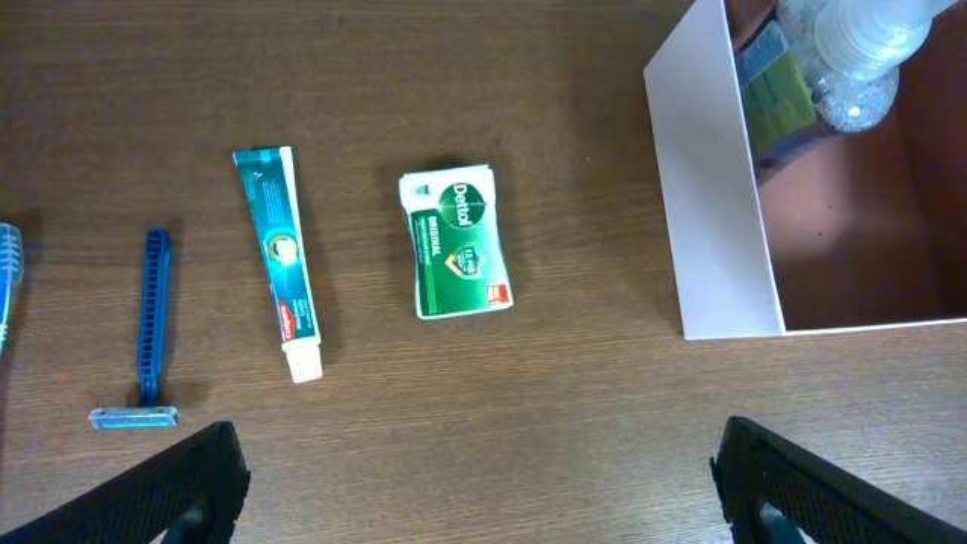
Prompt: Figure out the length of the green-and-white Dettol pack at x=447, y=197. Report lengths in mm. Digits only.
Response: 85

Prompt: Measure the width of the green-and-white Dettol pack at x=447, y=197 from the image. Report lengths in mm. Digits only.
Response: 48

